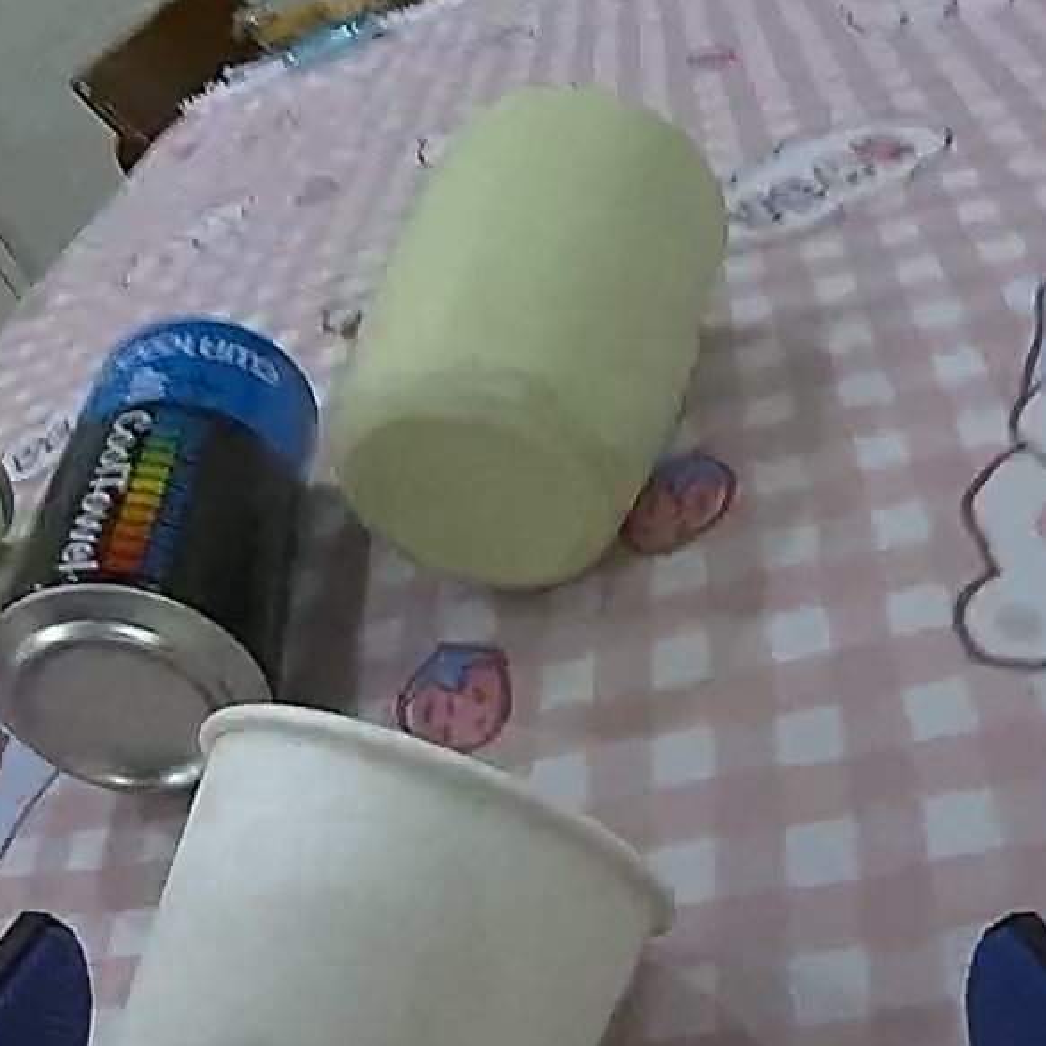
Query: Scanning the image from left to right, is the pale green cylinder at 531,366 passed before the blue-black can at 157,562?
[A] yes
[B] no
Result: B
Query: If a scanner read the photo column by column starting from the left, which would it reach first: the pale green cylinder at 531,366 or the blue-black can at 157,562?
[A] the pale green cylinder
[B] the blue-black can
Result: B
Query: If a banner gradually covered the image from the top down, which of the pale green cylinder at 531,366 or the blue-black can at 157,562 would be hidden first?
[A] the blue-black can
[B] the pale green cylinder
Result: B
Query: With pixel rows counted downward from the top edge, which has the larger row number, the blue-black can at 157,562 or the pale green cylinder at 531,366?
[A] the blue-black can
[B] the pale green cylinder
Result: A
